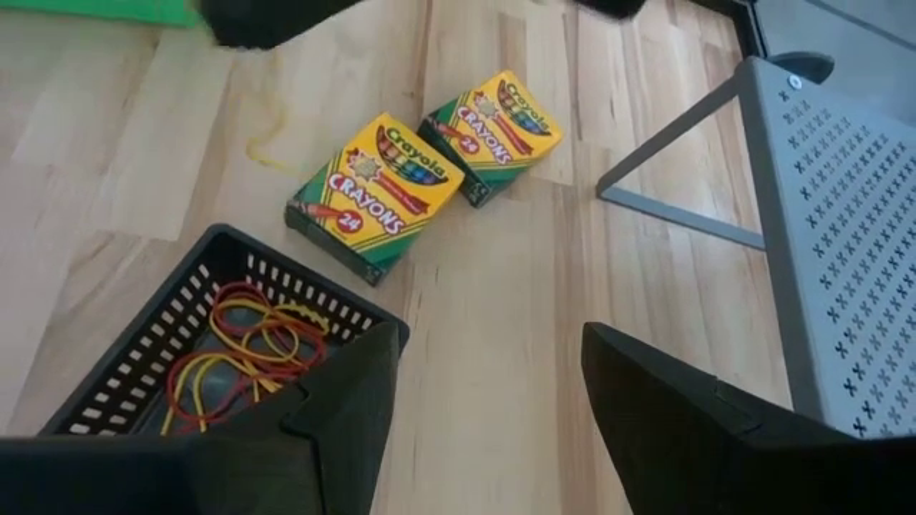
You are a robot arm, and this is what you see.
The estimated depth of the box at (361, 209) from the camera is 0.292 m.
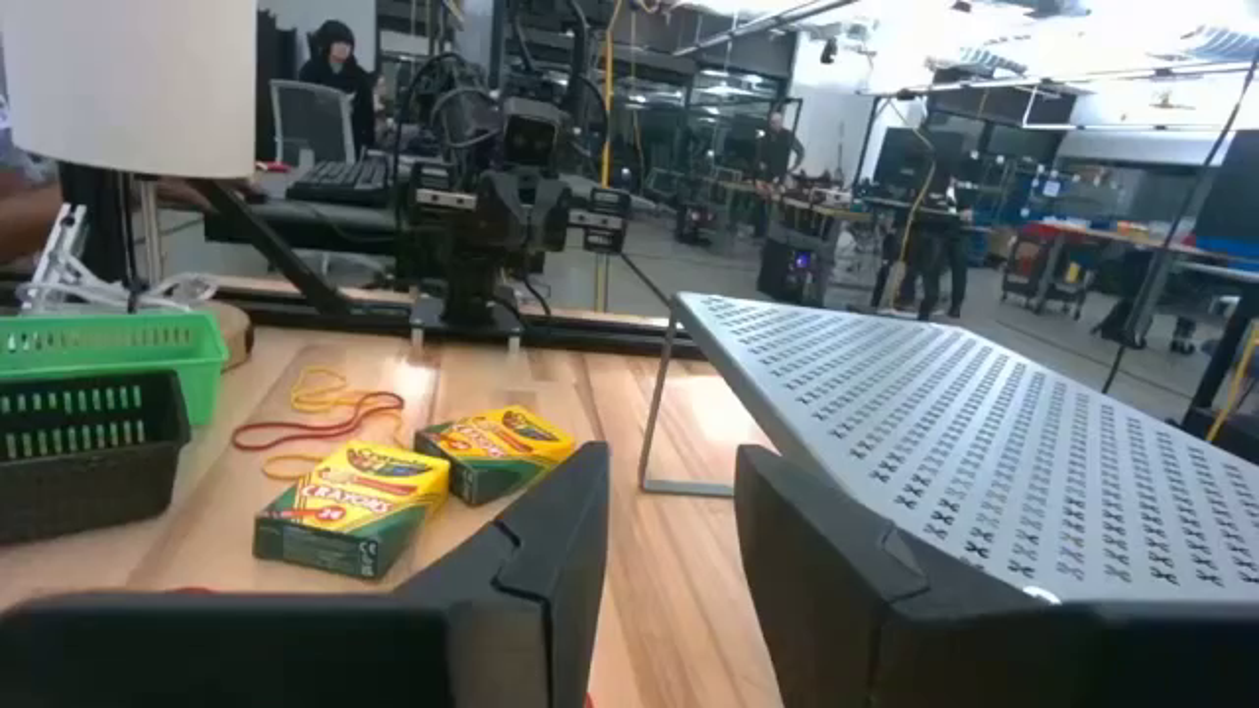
The estimated depth of the yellow crayon box at (339, 524) from the camera is 0.343 m.
